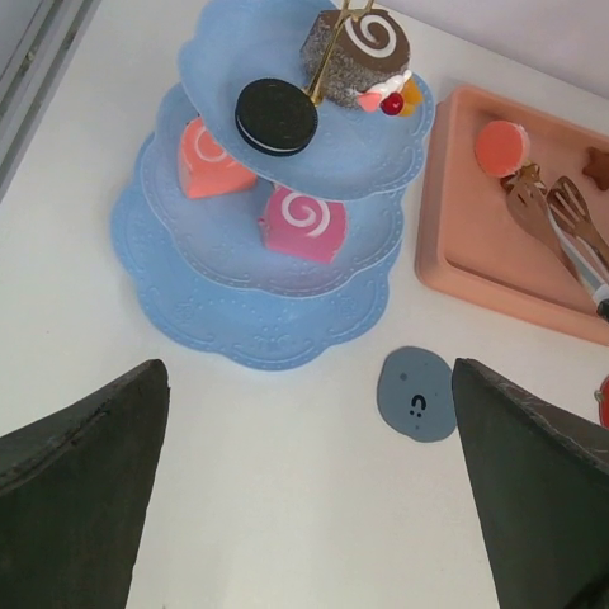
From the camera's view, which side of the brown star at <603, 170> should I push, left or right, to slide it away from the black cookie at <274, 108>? left
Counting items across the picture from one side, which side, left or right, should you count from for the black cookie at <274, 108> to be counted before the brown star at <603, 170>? left
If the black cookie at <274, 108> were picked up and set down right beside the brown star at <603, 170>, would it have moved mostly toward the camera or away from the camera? away from the camera
